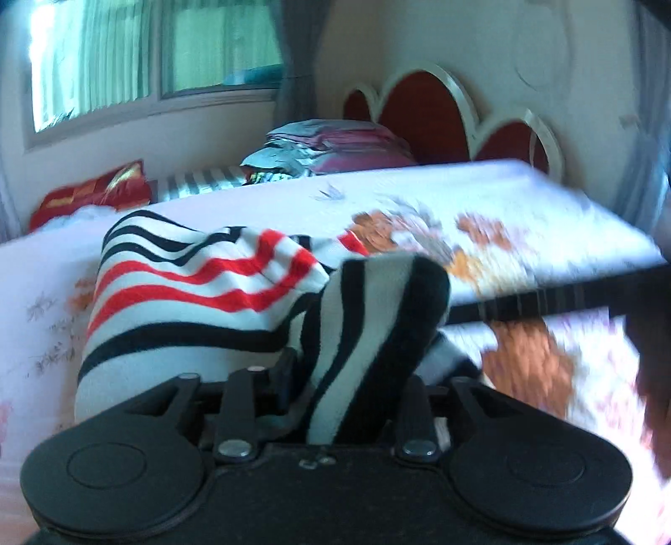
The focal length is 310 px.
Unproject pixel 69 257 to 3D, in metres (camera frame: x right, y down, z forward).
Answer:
(-0.332, -0.035, 0.296)

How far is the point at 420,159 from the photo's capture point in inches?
49.31

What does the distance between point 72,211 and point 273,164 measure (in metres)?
0.873

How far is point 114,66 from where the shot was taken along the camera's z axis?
177.4 centimetres

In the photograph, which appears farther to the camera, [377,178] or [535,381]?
[377,178]

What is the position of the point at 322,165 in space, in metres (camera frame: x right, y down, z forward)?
(-0.017, -0.367, 0.913)

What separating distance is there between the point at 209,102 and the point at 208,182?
52.4 cm

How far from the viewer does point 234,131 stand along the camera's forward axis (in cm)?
158.7

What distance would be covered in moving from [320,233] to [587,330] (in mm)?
322

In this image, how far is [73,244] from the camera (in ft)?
1.057

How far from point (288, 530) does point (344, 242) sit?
0.294 m

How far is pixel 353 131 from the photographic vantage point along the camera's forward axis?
3.393 feet

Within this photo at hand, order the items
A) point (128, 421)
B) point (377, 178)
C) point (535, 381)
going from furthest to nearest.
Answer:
point (377, 178)
point (535, 381)
point (128, 421)

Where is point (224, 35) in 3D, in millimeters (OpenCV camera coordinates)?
(-958, -2316, 2074)

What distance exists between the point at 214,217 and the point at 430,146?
1.180 m

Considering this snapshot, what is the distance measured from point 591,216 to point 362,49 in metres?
1.656

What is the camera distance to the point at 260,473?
52mm

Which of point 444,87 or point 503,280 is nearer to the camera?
point 503,280

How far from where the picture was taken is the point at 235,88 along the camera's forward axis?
1.509 m

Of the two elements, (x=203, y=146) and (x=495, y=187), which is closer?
(x=495, y=187)

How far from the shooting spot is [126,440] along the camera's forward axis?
0.054 m

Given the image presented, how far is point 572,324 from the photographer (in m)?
0.242

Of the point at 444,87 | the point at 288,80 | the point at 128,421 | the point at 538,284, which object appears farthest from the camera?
the point at 288,80
